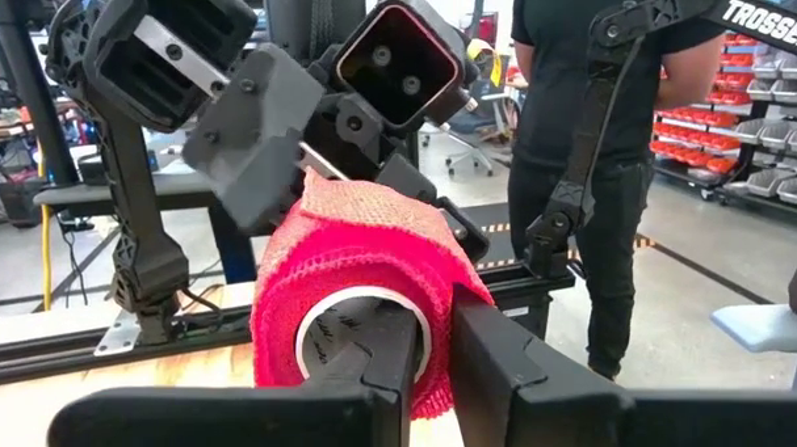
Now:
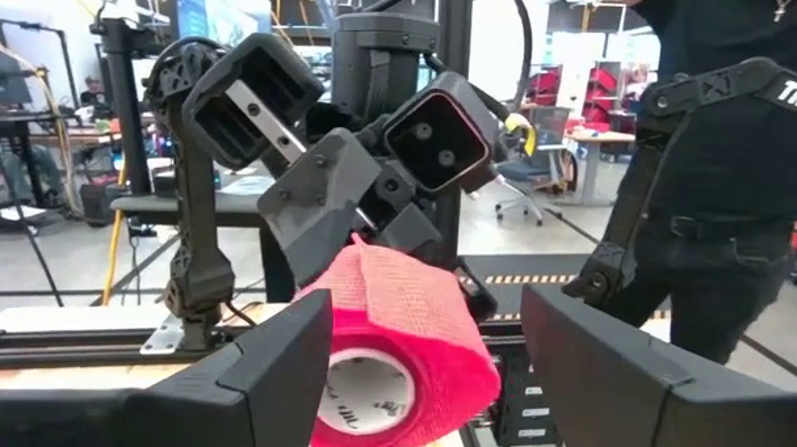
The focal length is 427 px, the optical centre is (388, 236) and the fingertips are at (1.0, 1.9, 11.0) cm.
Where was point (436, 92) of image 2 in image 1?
[391, 4]
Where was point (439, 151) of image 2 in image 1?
[402, 78]
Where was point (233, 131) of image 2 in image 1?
[155, 86]
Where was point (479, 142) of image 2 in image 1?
[447, 60]
